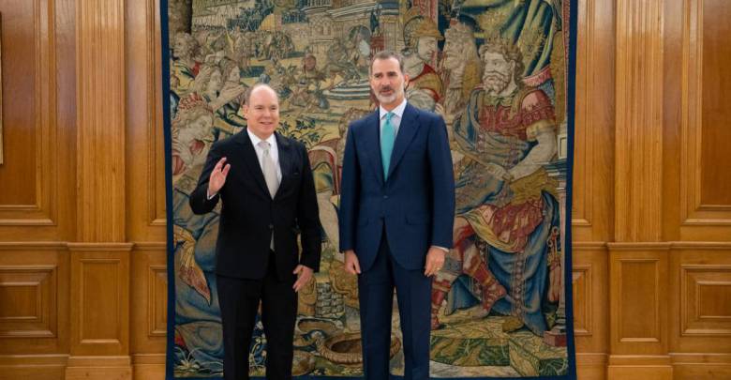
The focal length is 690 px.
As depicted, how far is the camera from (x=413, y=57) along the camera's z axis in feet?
13.0

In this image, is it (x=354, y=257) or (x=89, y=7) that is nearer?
(x=354, y=257)

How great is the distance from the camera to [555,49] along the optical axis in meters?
3.94

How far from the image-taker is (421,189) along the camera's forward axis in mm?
2904

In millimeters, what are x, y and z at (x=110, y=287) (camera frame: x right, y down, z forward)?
(-1448, 553, 3885)

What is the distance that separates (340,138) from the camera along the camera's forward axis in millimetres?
3982

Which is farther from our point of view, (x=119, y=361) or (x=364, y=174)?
(x=119, y=361)

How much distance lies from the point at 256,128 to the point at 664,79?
245cm

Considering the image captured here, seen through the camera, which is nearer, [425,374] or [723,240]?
[425,374]

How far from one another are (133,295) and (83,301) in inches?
10.5

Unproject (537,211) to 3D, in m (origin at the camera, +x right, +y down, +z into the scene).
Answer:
(1.00, 0.12, 3.97)

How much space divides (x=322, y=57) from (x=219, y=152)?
1.21 m

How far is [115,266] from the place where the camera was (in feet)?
12.8

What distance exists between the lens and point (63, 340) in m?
3.99

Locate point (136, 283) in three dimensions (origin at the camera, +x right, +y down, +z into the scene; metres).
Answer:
(-1.33, 0.54, 3.96)

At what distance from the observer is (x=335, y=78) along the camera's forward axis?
396 centimetres

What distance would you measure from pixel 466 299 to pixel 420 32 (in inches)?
61.7

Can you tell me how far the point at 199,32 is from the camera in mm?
3928

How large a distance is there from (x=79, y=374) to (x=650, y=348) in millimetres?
3266

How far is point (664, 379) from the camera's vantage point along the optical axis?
155 inches

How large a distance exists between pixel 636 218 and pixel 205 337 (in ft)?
8.45
